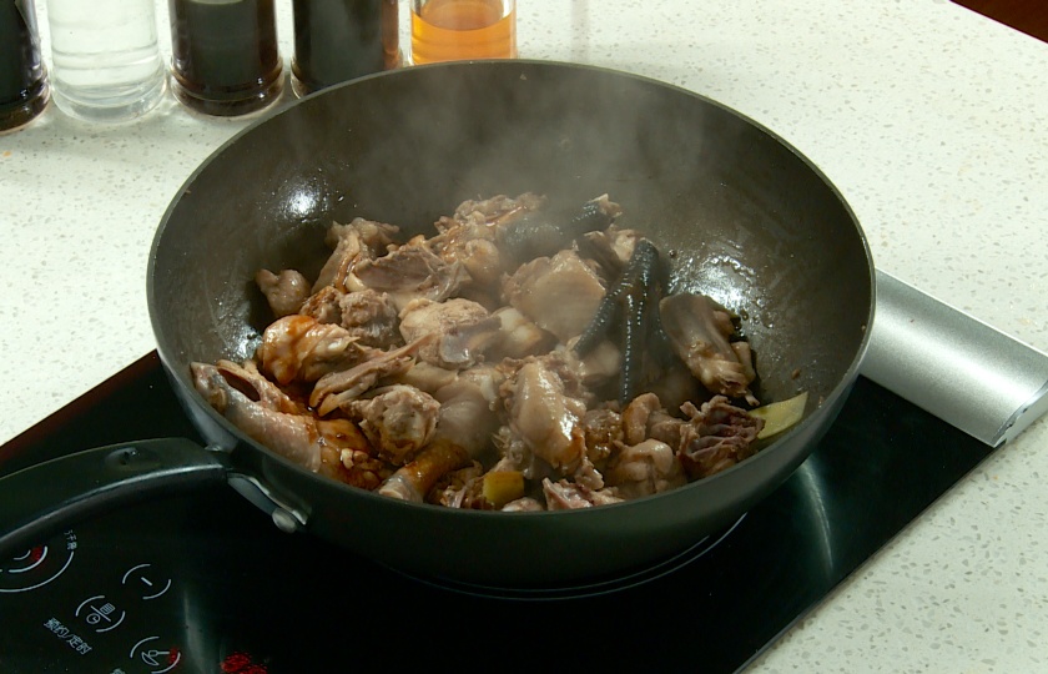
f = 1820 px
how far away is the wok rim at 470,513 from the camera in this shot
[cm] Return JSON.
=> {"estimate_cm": 71}
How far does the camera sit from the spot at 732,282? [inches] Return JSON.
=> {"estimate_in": 38}
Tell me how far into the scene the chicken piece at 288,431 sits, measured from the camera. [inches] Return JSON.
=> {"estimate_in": 32}
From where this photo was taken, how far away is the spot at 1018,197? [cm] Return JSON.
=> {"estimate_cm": 108}
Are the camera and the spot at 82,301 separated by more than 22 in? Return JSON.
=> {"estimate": true}
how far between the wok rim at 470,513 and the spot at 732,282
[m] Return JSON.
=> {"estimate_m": 0.31}
